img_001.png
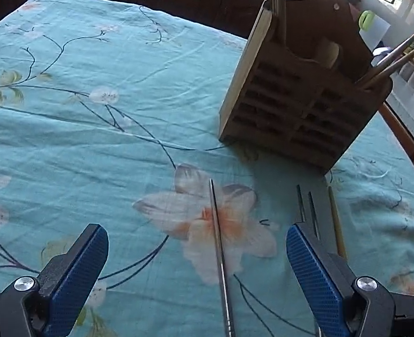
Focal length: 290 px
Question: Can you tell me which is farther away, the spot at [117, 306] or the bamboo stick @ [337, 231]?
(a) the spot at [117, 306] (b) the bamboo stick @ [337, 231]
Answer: b

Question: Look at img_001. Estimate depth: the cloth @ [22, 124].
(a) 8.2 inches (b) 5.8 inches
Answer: a

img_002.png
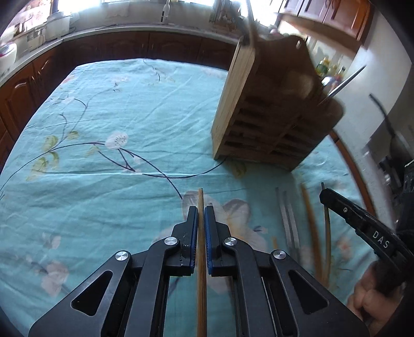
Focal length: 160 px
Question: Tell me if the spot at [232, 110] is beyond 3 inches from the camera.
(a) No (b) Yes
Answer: b

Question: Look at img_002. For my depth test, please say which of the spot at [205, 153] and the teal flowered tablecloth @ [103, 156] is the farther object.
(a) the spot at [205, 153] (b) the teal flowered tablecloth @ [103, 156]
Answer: a

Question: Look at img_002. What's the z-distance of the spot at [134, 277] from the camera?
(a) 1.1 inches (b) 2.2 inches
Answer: b

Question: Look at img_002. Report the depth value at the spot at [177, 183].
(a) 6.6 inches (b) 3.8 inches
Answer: a

